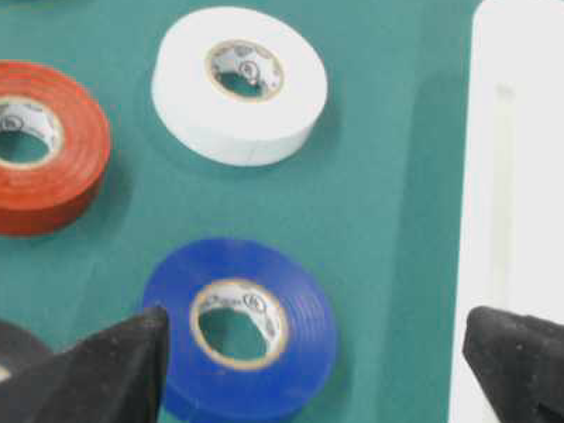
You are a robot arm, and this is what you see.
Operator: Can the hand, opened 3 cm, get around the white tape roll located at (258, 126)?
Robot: No.
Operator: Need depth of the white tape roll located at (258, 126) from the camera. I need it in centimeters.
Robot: 38.8
